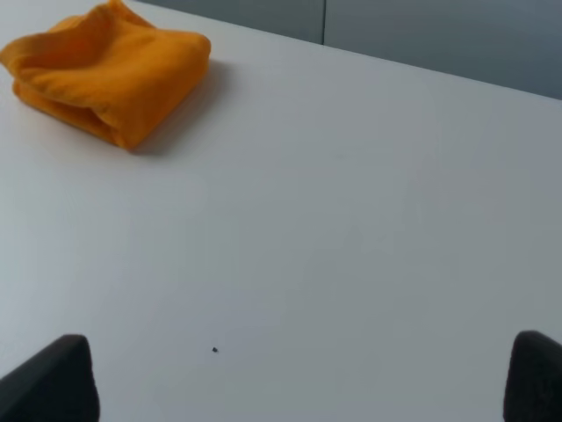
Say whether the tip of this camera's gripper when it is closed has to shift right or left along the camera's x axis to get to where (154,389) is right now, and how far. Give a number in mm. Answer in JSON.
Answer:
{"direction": "left", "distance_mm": 95}

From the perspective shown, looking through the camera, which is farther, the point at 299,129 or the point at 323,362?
the point at 299,129

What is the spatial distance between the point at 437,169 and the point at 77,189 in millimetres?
344

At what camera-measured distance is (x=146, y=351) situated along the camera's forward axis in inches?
15.97

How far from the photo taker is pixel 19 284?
0.436 meters

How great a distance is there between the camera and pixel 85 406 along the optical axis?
0.124 metres

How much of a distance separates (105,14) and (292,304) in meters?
0.395

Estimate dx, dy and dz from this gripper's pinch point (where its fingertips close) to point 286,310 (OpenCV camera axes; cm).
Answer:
(0.0, 5.0, 30.9)

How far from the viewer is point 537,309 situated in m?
0.440

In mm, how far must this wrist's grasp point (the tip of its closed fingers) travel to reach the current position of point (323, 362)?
298

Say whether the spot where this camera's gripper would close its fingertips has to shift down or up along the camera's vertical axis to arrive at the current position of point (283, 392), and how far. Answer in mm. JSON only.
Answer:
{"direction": "down", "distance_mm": 101}

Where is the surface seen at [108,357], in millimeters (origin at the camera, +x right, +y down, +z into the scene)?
(-130, 108, 402)

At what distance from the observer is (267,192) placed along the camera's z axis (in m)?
0.504

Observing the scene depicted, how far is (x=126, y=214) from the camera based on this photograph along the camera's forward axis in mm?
482

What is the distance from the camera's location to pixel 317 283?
1.463 ft

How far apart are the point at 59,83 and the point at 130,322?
0.253 m

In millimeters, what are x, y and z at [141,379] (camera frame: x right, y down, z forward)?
(-103, 122, 392)

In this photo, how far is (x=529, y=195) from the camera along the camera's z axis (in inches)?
20.18

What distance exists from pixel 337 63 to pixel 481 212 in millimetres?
246

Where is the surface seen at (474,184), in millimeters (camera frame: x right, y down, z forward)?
(184, -27, 518)

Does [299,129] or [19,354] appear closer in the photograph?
[19,354]

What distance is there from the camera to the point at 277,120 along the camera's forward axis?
56.5cm

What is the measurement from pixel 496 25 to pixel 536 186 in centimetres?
26.9

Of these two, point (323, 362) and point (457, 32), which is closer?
point (323, 362)

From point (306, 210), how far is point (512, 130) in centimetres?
24.5
